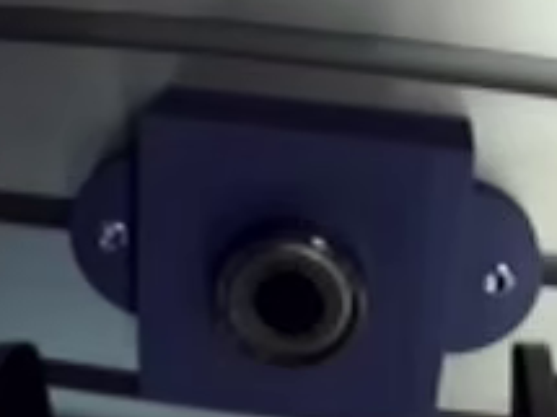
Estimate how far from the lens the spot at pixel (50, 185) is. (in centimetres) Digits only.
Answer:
25.7
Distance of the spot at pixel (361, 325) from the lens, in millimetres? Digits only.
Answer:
225
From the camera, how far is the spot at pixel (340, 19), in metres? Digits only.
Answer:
0.230
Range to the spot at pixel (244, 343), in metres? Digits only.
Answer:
0.230
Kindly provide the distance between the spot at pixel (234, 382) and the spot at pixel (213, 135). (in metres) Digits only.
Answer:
0.063
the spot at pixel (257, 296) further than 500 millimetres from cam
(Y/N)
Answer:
N
